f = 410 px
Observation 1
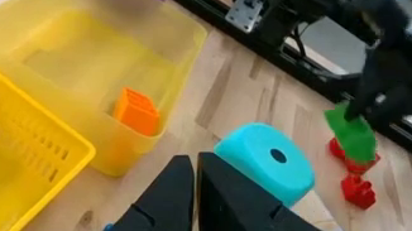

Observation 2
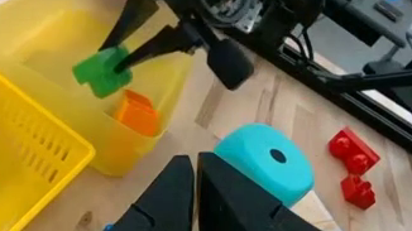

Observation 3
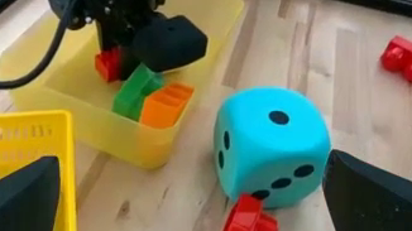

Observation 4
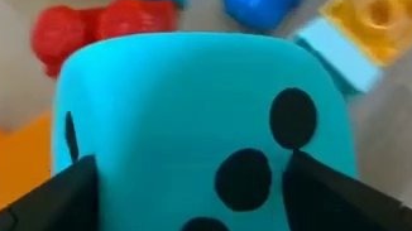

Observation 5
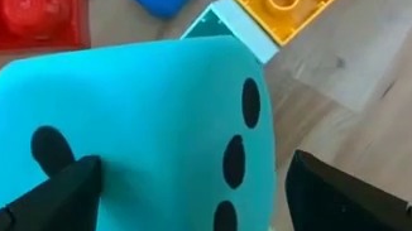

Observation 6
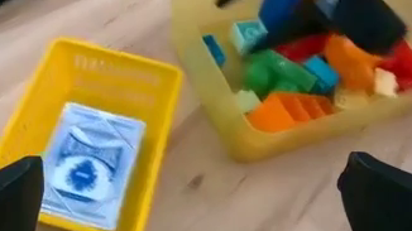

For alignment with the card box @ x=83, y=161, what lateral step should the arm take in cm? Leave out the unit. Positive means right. -6.3
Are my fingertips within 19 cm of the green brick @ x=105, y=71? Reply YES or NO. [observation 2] NO
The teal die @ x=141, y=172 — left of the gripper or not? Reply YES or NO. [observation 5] YES
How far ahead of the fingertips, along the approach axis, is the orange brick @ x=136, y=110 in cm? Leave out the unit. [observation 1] 23.6
